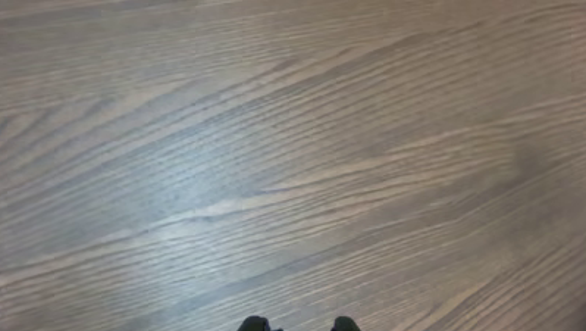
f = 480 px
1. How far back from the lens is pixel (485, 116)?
About 559 mm
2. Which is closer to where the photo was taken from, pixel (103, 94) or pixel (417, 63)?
Pixel (103, 94)
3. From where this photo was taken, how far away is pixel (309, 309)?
About 438 mm
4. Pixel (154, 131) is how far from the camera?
About 433 mm
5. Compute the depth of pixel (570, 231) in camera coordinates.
About 559 mm
